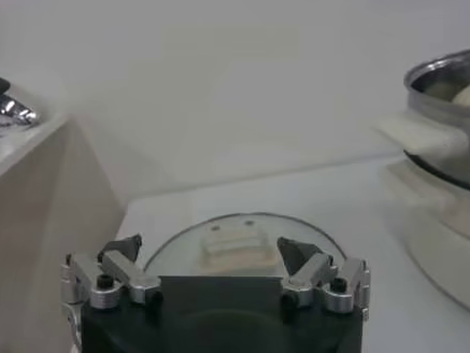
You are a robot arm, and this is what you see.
So how far away from us is the handle at pixel 427,138 in this picture? Measure in mm. No need to be exact. Just the number. 308
Longest side of the handle at pixel 427,138 — how long? Measure in mm. No need to be exact. Just the number. 77
